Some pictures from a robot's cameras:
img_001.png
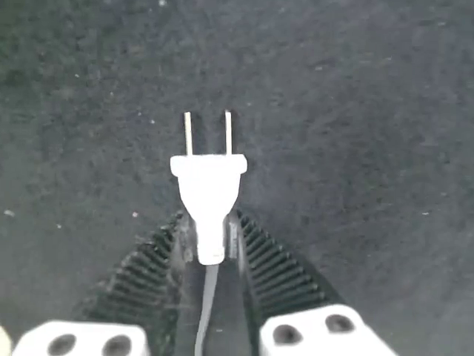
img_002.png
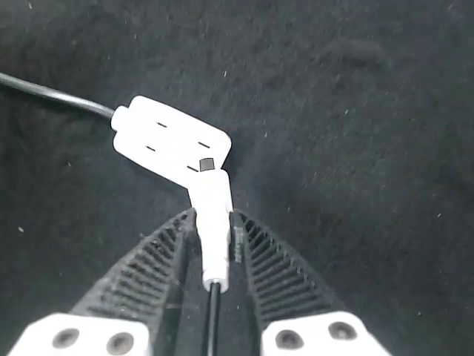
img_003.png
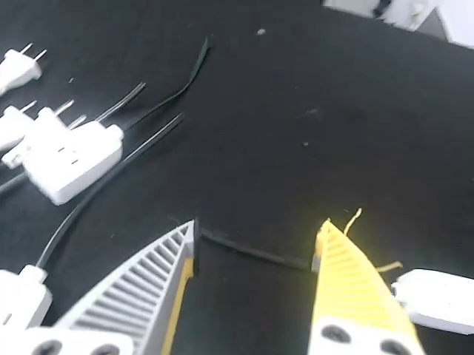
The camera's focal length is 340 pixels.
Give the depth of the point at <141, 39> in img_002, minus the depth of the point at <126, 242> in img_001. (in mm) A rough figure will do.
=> 50 mm
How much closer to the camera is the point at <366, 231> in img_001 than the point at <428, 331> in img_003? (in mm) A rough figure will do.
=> 71 mm
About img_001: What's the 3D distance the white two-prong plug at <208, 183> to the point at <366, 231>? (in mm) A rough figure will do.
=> 71 mm
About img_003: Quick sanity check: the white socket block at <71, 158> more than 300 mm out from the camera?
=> Nope
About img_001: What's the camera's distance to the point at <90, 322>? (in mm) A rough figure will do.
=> 77 mm
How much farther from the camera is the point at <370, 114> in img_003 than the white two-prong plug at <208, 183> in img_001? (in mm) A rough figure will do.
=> 193 mm
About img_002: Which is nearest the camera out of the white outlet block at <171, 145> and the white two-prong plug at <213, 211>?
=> The white two-prong plug
